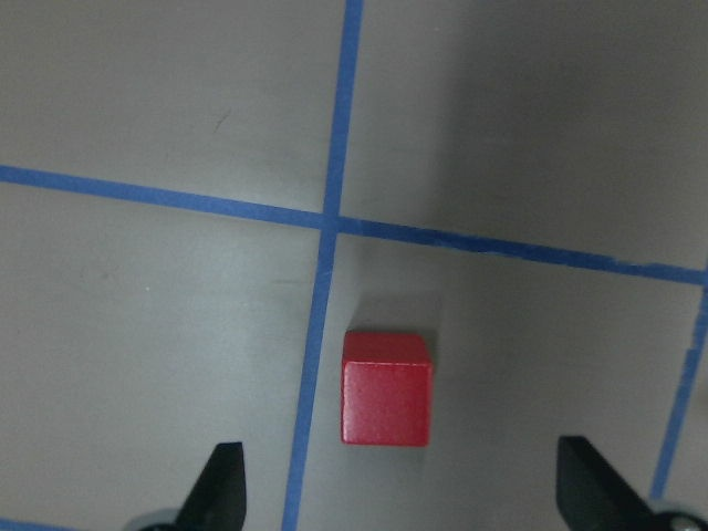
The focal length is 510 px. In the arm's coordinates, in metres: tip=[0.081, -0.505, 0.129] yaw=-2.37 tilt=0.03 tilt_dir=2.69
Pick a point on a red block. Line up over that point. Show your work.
Red block: at (387, 367)
Spot straight below the gripper: (376, 327)
Gap right in the picture ≈ 0.004 m
Gap up in the picture ≈ -0.008 m
Picture right, in the arm's axes = (cos(yaw), sin(yaw)) = (cos(-2.37), sin(-2.37)) = (-0.717, -0.697)
Picture up, in the arm's axes = (-sin(yaw), cos(yaw)) = (0.697, -0.717)
Move = gap right * picture right + gap up * picture up = 0.004 * (-0.717, -0.697) + (-0.008) * (0.697, -0.717) = (-0.008, 0.003) m
New position = tip + move = (0.081, -0.505) + (-0.008, 0.003) = (0.073, -0.502) m
Distance to move = sqrt((-0.008)^2 + 0.003^2) = 0.009 m
Lined up already (within 0.02 m)? 0.009 < 0.02, so yes
